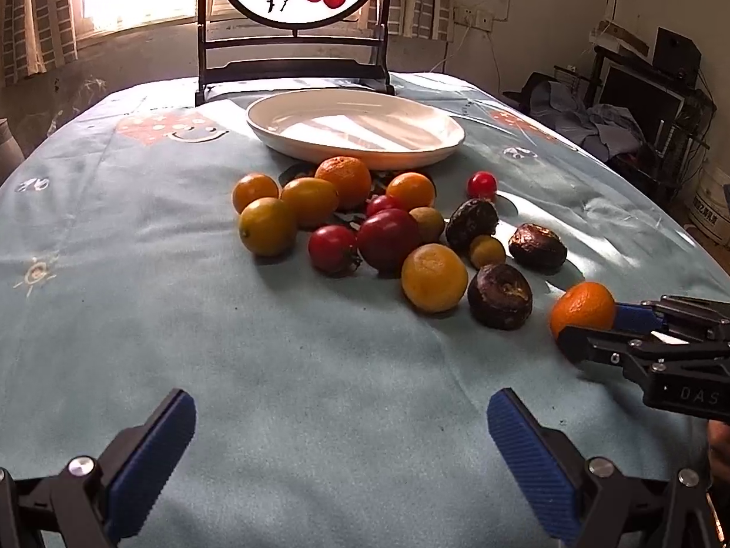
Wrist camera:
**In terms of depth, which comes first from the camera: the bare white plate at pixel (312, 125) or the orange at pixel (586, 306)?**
orange

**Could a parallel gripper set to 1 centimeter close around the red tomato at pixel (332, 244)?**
No

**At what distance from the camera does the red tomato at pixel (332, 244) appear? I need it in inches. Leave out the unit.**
8.5

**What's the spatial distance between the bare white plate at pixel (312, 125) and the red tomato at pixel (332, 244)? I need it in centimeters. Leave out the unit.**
27.6

